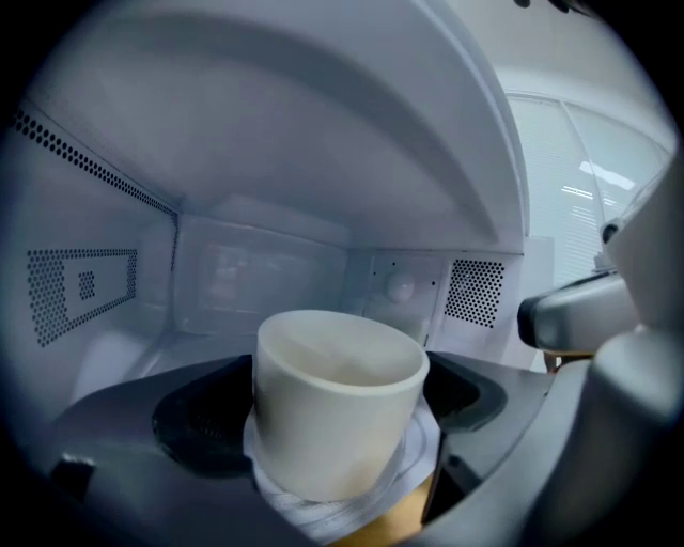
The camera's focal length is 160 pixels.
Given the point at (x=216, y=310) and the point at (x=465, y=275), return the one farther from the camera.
the point at (x=216, y=310)
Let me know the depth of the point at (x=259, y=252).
236 mm
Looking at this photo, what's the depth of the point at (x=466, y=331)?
123 mm
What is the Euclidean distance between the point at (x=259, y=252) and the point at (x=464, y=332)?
282 mm
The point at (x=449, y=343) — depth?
134 mm
